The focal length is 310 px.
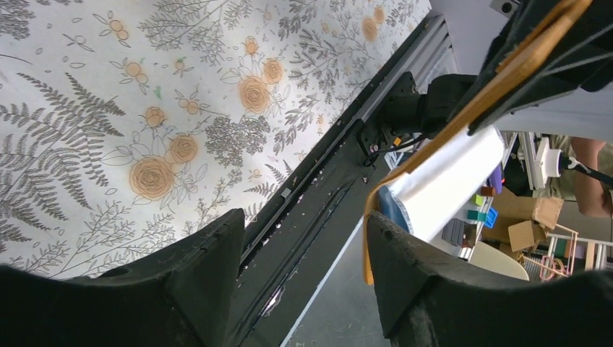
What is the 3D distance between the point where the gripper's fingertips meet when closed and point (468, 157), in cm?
9.2

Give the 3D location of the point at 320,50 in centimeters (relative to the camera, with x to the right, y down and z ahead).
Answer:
(1.8, -17.7, 43.4)

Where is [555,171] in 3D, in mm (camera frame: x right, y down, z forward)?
(1011, -21, 1256)

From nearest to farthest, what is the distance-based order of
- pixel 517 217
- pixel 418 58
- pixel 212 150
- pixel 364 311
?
pixel 212 150, pixel 364 311, pixel 418 58, pixel 517 217

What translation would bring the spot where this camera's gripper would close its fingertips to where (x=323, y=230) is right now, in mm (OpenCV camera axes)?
(25, 58, 300)

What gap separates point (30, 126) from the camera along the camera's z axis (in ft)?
0.758

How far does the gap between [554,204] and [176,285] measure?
3.708m

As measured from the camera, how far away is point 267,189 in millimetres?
383

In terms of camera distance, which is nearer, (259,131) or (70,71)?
(70,71)

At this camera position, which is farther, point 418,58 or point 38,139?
point 418,58

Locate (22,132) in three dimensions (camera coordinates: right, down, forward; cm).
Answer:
(-21.2, -3.3, 22.8)

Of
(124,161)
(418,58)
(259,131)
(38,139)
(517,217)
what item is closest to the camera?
(38,139)

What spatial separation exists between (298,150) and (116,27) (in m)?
0.233

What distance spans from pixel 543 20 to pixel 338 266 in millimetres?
409

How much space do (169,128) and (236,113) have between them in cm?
7.7

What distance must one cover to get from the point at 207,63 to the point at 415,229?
0.275 meters

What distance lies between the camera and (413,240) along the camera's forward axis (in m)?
0.103

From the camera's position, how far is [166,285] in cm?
6.7

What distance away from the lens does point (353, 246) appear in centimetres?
50.1

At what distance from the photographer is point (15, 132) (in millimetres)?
226

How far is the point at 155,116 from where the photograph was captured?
0.290 m

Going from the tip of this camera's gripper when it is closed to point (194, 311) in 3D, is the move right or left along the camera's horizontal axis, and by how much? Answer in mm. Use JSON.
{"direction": "left", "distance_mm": 28}

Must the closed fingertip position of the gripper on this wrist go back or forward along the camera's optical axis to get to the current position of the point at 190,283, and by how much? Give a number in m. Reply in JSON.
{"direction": "back", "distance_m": 0.069}

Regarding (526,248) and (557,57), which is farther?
(526,248)

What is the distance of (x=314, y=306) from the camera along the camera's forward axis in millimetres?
446

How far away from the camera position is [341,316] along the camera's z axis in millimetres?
488

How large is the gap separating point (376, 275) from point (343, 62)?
1.324 feet
